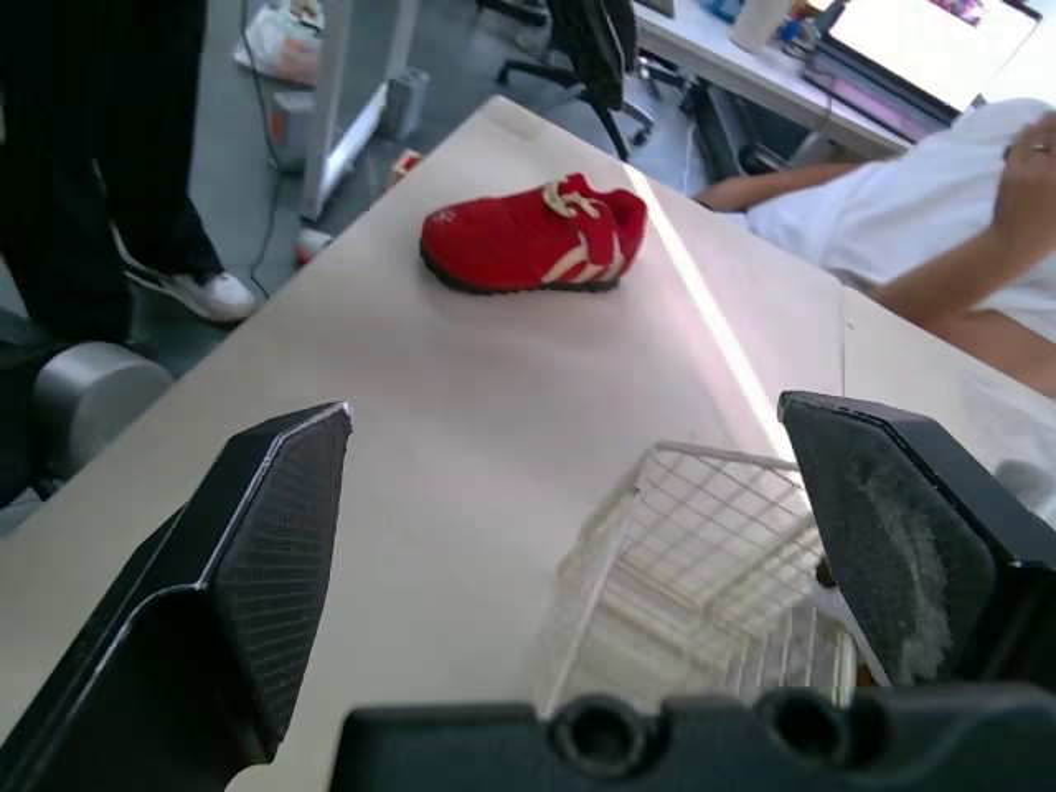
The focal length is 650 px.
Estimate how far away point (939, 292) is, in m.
0.736
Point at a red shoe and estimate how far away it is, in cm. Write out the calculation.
Pixel: (558, 238)
Edge pixels: (422, 235), (643, 231)
Span in the image = sqrt((643 - 422)^2 + (235 - 231)^2) = 221 px
Real span: about 15.4 cm
Distance from the camera = focal length * real span / span in the image = 650 * 15.4 / 221 = 45.3 cm
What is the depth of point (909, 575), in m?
0.070
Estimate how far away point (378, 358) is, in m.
0.364
